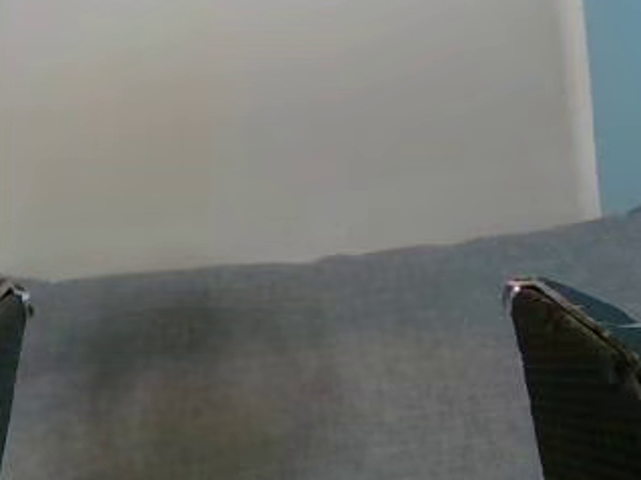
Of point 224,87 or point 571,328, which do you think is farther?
point 224,87

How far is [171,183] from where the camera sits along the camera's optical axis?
418 mm

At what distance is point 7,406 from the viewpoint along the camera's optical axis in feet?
0.324

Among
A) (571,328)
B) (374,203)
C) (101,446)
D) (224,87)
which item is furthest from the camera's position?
(374,203)

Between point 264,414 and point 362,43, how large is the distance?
0.182m

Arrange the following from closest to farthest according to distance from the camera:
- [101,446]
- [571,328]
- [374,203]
[571,328] < [101,446] < [374,203]

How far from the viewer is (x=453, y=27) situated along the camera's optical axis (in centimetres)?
40.7

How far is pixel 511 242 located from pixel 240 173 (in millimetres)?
142

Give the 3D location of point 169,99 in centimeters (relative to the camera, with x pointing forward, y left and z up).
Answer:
(39.5, 7.4, 6.9)

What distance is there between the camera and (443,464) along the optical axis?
0.352m

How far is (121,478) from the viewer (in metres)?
0.339

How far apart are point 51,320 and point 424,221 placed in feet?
0.682

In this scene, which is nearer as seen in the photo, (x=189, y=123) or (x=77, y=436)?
(x=77, y=436)

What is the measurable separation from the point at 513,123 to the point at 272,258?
145mm

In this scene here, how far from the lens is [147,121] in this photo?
1.307 feet

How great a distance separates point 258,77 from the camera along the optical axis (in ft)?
1.311

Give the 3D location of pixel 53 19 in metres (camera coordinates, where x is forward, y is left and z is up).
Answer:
(0.359, 0.121, 0.101)

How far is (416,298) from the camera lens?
400 mm

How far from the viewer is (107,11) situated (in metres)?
0.364

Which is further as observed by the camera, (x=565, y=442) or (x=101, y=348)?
(x=101, y=348)

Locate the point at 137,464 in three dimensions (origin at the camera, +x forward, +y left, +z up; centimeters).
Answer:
(34.3, 7.7, -9.5)

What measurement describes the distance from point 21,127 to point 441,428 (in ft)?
0.781

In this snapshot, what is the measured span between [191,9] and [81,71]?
2.35 inches
